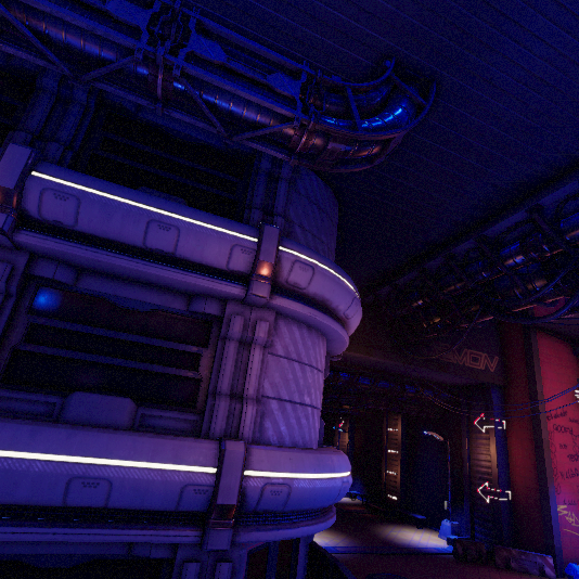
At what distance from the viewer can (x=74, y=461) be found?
5.39 metres

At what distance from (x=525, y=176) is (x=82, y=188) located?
11257 mm

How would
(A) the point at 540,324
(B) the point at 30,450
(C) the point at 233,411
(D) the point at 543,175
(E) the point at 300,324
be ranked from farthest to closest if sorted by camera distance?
(A) the point at 540,324
(D) the point at 543,175
(E) the point at 300,324
(C) the point at 233,411
(B) the point at 30,450

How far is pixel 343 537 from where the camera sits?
1809 cm

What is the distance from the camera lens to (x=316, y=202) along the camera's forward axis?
10453 mm

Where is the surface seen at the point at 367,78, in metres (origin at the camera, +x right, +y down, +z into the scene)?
(1.76, -4.73, 8.12)

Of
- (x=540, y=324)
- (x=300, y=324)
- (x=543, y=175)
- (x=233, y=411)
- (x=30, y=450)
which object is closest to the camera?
(x=30, y=450)

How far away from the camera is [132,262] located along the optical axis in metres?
7.03

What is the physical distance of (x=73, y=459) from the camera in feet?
17.7

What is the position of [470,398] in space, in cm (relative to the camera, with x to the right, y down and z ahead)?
(1193, 725, 2214)

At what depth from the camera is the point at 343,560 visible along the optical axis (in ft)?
47.9

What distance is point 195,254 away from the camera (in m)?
7.42

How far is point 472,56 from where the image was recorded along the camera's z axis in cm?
738

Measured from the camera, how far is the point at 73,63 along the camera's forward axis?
8833mm

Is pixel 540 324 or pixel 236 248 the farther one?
pixel 540 324

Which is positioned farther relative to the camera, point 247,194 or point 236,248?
point 247,194

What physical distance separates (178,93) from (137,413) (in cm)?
586

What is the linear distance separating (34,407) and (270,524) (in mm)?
4902

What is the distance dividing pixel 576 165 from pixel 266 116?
8.76 meters

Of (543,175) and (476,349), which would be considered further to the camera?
(476,349)

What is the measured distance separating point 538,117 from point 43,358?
39.6 feet

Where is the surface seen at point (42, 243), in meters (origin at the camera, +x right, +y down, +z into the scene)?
(-4.54, -0.82, 6.60)

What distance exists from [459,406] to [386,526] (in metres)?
9.41
